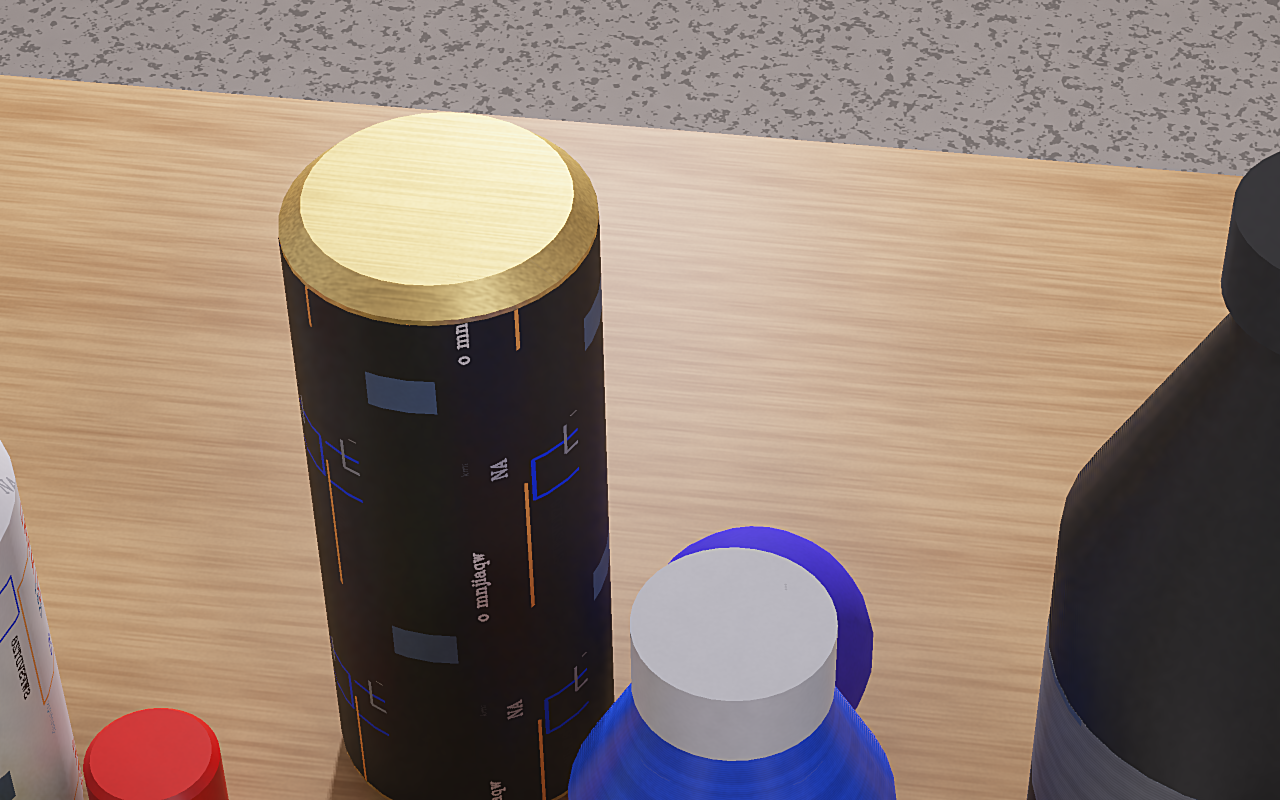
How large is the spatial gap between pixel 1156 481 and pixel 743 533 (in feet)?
0.54

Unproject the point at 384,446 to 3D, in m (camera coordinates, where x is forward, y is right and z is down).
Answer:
(0.486, -0.042, 0.008)

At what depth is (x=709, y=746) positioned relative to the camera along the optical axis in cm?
41.9

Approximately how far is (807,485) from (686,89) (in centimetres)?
132.8

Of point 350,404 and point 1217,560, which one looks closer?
point 1217,560

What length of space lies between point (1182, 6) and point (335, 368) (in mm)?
1589

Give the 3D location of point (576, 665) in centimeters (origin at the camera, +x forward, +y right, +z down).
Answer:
(53.5, -1.2, 4.8)

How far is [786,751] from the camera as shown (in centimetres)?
42.4

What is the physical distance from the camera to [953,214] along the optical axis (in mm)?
686

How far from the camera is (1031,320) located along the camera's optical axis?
65.8 cm

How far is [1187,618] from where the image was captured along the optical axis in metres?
0.39

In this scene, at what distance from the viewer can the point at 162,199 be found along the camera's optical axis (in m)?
0.69

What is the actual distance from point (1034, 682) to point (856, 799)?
152 millimetres

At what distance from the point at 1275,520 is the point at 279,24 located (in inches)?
65.50

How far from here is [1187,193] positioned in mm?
690

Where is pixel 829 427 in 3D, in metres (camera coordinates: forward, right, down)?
(0.634, 0.041, 0.006)

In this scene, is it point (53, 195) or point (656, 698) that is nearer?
point (656, 698)

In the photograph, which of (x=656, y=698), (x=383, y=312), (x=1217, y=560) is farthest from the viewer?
(x=383, y=312)

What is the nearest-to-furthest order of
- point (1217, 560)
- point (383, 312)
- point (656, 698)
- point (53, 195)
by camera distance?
point (1217, 560), point (656, 698), point (383, 312), point (53, 195)

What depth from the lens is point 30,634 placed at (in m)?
0.51

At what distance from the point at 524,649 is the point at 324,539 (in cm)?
4.1

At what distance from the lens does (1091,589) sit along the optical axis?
0.40 m
